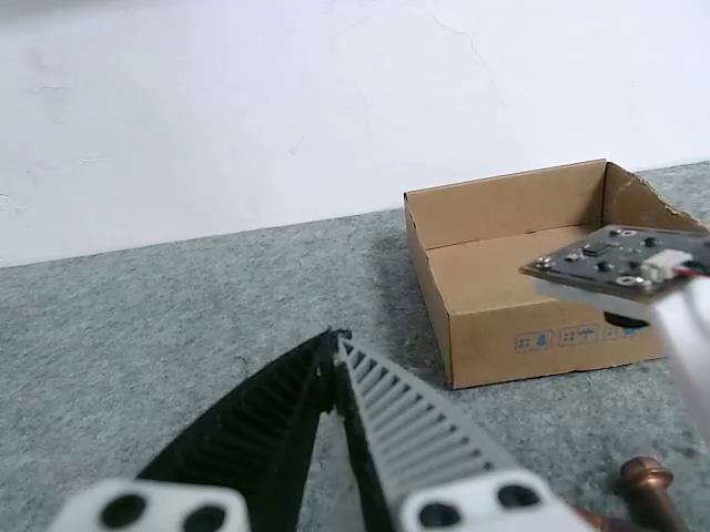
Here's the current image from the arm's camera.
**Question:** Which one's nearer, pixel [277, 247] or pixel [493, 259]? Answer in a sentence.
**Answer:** In the comparison between pixel [277, 247] and pixel [493, 259], the closer to the camera is pixel [493, 259].

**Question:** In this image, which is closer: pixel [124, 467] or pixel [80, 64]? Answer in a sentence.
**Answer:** From the camera's viewpoint, the closer of pixel [124, 467] and pixel [80, 64] is pixel [124, 467].

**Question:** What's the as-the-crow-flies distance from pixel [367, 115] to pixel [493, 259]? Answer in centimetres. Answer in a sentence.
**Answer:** From pixel [367, 115] to pixel [493, 259] it is 16.2 cm.

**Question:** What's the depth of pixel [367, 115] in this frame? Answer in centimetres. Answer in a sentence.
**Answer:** The camera is separated from pixel [367, 115] by 42.5 cm.

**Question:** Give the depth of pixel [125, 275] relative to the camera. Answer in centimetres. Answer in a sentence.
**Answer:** Along the camera's viewing axis, pixel [125, 275] is 43.5 cm out.

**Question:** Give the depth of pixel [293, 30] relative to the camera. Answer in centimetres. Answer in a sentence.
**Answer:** The estimated depth of pixel [293, 30] from the camera is 39.1 cm.

